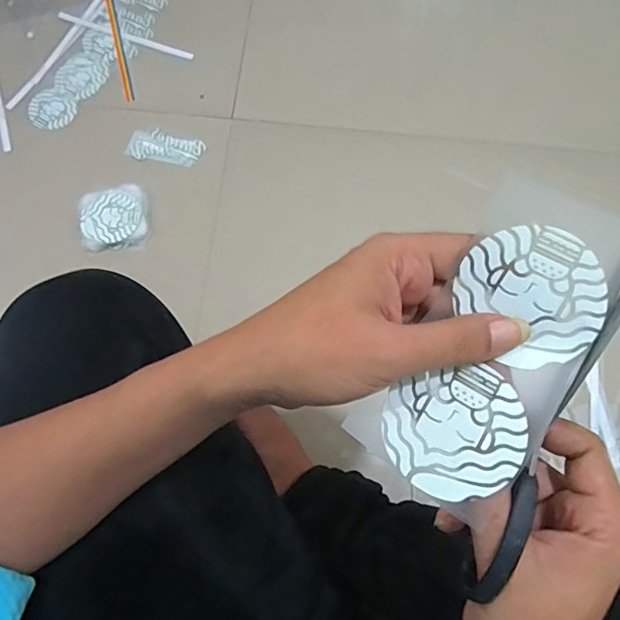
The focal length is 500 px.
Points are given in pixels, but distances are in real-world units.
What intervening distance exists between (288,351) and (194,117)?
582 millimetres

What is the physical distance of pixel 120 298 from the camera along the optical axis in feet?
1.493

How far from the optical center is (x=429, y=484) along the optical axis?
0.799ft

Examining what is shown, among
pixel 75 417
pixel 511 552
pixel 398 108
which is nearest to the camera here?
pixel 511 552

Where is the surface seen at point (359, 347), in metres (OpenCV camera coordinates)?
(0.022, 0.017, 0.226)

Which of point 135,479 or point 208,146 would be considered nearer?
point 135,479

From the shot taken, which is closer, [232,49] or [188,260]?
[188,260]

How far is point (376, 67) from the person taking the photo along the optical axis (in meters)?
0.745

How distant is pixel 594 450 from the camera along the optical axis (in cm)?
25.5

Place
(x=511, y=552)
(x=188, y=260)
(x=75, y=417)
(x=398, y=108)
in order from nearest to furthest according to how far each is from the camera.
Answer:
(x=511, y=552)
(x=75, y=417)
(x=188, y=260)
(x=398, y=108)

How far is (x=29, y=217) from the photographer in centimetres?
65.9

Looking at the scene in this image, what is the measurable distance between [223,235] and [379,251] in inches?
17.62

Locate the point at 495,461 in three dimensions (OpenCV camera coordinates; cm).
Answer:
(8.7, 7.1, 23.2)

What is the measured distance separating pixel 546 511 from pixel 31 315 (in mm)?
388

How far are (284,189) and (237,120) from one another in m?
0.139

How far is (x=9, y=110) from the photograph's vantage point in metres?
0.707

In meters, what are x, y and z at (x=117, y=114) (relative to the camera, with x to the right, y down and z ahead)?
(-0.272, -0.278, 0.711)

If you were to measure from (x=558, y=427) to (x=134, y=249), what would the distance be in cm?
55.0

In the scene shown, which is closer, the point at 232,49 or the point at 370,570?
the point at 370,570

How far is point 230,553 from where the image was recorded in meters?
0.439

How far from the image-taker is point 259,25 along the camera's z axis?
0.742 m

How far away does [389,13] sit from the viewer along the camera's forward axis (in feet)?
2.494

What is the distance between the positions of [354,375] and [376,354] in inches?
0.55
